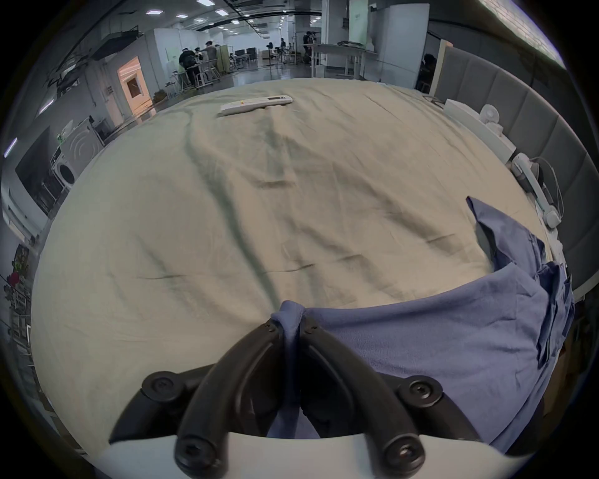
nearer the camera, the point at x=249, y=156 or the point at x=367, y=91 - the point at x=249, y=156
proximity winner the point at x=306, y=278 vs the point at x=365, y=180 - the point at x=306, y=278
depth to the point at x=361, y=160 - 0.18 meters
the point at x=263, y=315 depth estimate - 0.10 meters
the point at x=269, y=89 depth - 0.38 meters
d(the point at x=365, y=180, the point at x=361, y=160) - 0.04 meters
